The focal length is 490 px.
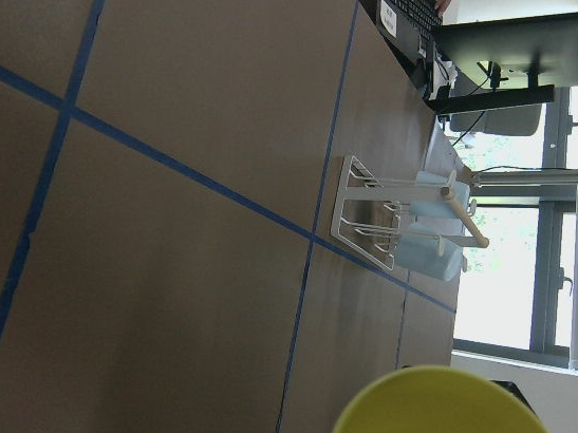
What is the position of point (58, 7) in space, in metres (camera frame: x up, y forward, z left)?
(0.161, 0.379, 0.177)

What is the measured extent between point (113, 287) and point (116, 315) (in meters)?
0.03

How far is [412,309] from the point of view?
105.6cm

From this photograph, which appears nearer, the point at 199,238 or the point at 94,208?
the point at 94,208

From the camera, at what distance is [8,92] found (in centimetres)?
35.1

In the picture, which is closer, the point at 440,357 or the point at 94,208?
the point at 94,208

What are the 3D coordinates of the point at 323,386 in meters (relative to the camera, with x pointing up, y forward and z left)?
(-0.256, 0.739, -0.053)

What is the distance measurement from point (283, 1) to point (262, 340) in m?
0.43

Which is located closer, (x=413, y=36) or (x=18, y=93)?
(x=18, y=93)

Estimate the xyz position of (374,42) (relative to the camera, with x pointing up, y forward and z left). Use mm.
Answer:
(300, 852, -148)

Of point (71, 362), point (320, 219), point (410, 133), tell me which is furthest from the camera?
point (410, 133)

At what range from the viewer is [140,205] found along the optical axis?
0.45m

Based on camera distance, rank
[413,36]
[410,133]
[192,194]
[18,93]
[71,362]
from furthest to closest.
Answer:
[413,36]
[410,133]
[192,194]
[71,362]
[18,93]

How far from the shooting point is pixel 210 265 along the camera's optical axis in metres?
0.53

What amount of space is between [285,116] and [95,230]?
0.31 m

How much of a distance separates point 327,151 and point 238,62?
22.0 cm

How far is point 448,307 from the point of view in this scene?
1276mm

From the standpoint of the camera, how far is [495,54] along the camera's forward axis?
1080 millimetres

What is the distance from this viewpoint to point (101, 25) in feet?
1.35

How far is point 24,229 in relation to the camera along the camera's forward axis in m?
0.36

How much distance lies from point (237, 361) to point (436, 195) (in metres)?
0.34

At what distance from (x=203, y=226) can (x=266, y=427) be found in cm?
28.4

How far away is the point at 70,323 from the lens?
1.292 feet
